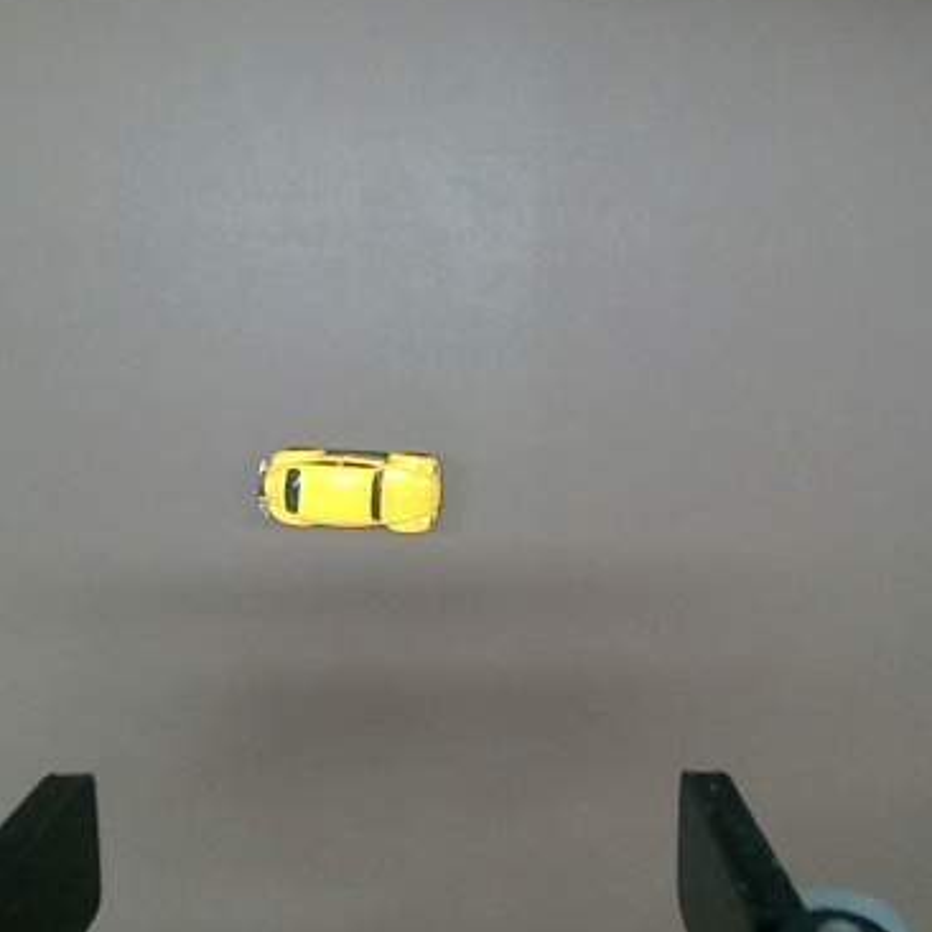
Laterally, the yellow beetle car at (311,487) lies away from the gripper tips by 0.074 m to the left.
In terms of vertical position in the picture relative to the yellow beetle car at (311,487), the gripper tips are further down.
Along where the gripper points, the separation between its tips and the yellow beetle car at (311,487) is 0.417 m.
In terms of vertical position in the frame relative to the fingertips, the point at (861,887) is further down.
